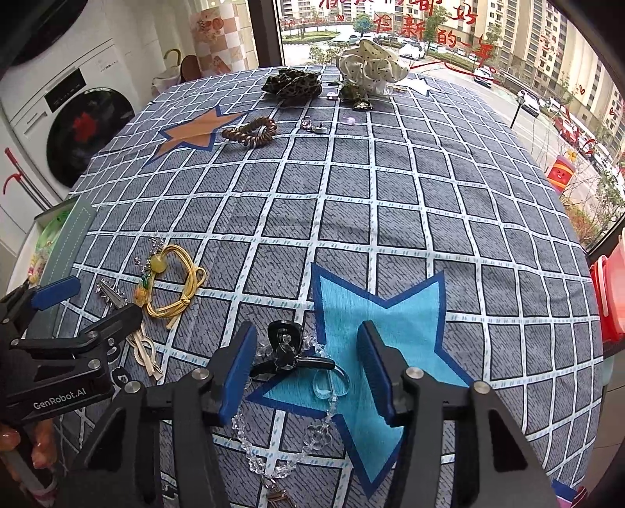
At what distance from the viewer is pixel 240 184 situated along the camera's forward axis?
0.193 meters

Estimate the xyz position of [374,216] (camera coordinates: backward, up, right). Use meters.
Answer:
(-0.164, 0.036, 0.049)

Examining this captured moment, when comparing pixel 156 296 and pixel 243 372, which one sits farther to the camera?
pixel 156 296

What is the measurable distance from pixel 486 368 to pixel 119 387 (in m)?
0.241

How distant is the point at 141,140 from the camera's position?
0.285 metres

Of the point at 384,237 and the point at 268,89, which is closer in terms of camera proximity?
the point at 384,237

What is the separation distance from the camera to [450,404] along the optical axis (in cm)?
6.1

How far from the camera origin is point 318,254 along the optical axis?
15.2 centimetres

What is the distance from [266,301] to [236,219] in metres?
0.071

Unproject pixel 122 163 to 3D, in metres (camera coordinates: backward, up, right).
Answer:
(-0.257, 0.155, -0.276)

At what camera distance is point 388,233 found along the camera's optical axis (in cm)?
15.5

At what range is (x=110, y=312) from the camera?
144mm

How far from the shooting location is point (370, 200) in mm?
172

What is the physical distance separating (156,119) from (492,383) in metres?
0.558

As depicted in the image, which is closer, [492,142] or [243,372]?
[243,372]

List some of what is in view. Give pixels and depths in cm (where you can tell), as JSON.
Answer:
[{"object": "clear bead chain", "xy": [296, 446]}, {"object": "black hair clip", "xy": [287, 347], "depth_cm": 11.0}, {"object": "white dotted scrunchie", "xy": [371, 66], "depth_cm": 21.6}]

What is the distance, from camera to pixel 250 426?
10.5 cm

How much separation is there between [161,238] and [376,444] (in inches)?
8.24
